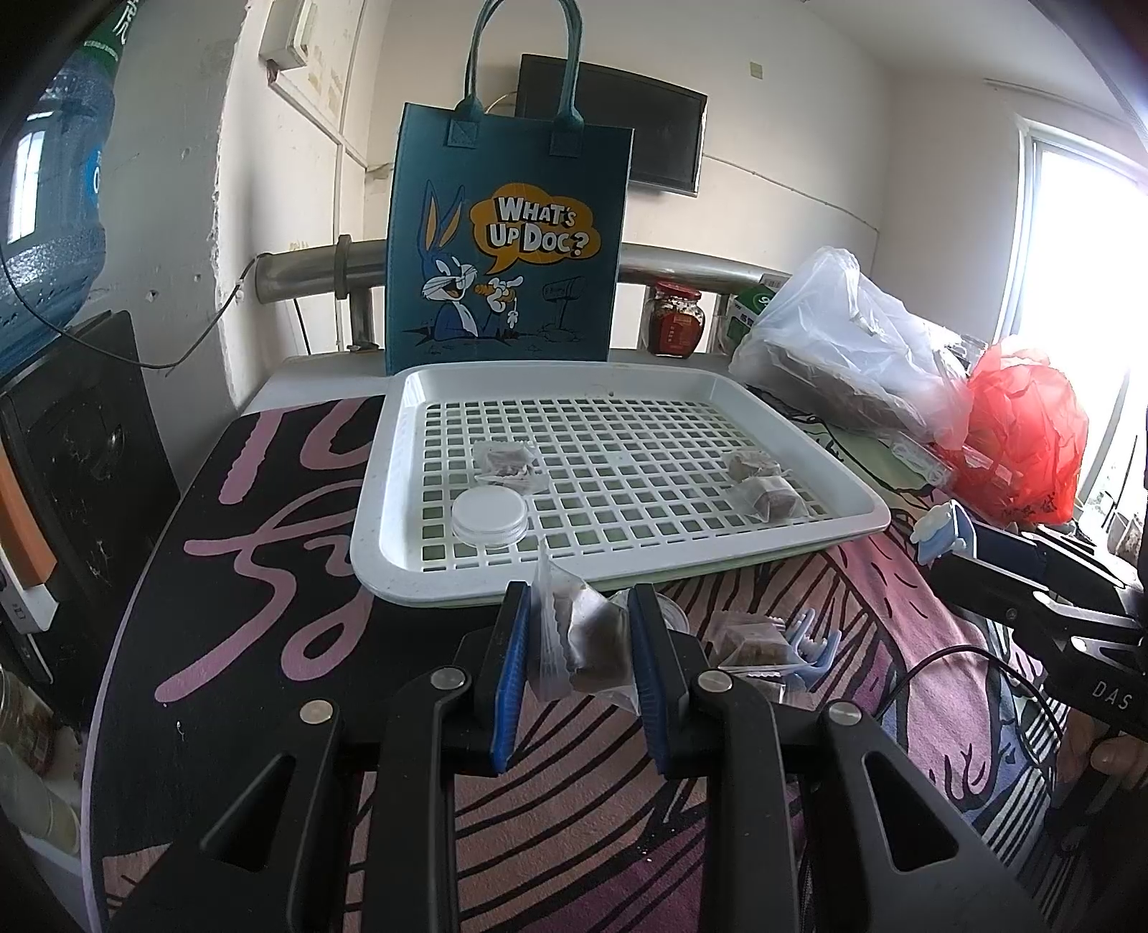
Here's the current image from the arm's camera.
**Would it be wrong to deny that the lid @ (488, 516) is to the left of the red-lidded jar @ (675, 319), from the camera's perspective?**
yes

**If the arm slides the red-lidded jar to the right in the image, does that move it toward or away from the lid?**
away from

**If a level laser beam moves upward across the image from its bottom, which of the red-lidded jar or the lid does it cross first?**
the lid

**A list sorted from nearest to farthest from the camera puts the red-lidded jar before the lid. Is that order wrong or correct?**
wrong

